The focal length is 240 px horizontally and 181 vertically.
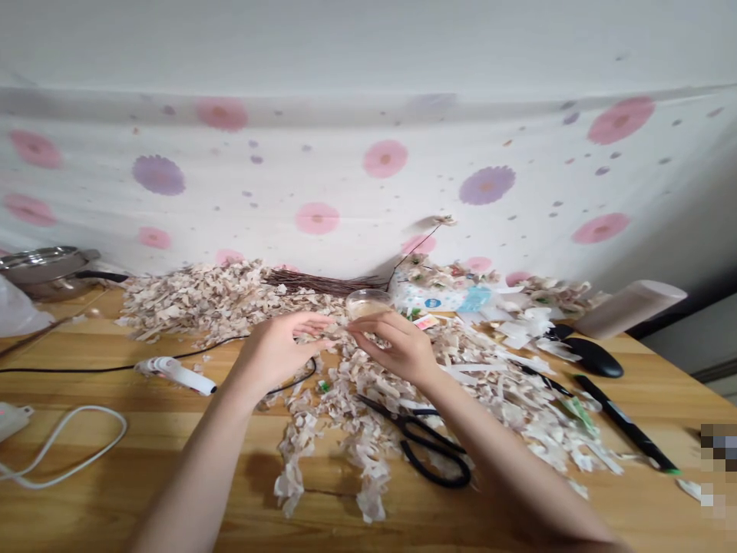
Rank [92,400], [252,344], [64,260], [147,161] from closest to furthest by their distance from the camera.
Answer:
[252,344] < [92,400] < [147,161] < [64,260]

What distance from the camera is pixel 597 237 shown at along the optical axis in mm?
664

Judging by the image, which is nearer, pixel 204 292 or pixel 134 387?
pixel 134 387

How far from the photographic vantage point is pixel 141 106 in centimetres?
29.2

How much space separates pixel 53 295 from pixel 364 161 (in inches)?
31.08

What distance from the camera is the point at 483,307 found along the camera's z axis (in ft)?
2.117

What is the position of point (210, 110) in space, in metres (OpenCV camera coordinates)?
(-0.231, -0.325, 0.309)

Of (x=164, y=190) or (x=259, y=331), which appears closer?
(x=259, y=331)

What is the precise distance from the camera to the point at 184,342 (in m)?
0.410

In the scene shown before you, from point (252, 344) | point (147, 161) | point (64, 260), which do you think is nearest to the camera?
point (252, 344)

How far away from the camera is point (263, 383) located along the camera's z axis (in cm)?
19.5

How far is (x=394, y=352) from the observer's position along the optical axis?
273 millimetres

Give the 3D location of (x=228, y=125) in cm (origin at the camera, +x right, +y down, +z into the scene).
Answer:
(-21.7, -31.5, 33.6)

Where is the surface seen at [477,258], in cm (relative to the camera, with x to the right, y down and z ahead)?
(25.7, -6.0, 66.6)

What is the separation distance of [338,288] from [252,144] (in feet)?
1.401

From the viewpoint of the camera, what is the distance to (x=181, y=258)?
0.527 metres

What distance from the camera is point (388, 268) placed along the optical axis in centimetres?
64.6

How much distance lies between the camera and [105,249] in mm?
466

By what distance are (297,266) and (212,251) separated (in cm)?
21.4

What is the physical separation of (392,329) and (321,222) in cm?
36.1

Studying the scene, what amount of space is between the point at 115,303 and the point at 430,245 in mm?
796

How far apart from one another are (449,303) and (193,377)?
0.524m

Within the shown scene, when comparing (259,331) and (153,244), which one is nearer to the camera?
(259,331)
